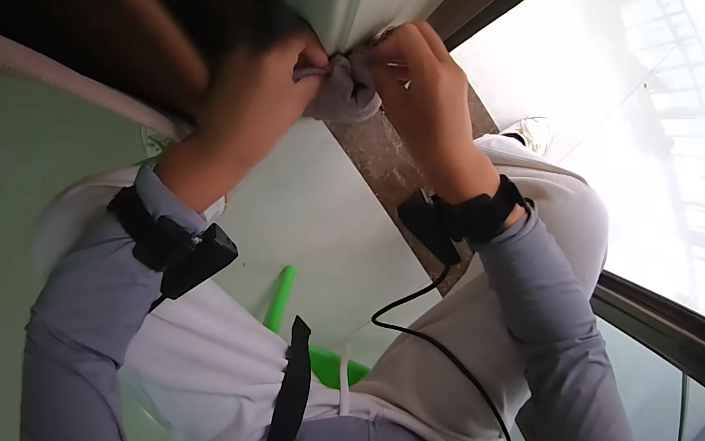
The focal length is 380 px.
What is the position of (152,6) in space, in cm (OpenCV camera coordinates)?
(-7.3, -8.2, 11.2)

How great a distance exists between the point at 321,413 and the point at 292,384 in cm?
4.6

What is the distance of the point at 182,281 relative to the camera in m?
0.280

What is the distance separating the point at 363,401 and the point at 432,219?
0.217m

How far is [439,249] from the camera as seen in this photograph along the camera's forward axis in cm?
33.1

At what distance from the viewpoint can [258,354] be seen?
36.6cm

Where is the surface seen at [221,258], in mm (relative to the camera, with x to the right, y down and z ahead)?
(-103, 30, 287)

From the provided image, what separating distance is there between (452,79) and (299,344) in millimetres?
355

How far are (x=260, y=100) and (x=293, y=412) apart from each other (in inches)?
11.90

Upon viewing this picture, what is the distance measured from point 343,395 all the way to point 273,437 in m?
0.092

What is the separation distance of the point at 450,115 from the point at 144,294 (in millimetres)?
256

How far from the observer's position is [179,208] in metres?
0.233

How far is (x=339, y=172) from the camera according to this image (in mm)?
719

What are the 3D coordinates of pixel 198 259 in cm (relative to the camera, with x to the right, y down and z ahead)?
(-11.9, 3.0, 27.6)

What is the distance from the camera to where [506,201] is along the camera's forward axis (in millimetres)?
278

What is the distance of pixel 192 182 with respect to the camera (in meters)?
0.243

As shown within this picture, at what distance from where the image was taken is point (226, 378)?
0.330 meters

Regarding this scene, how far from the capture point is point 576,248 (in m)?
0.313
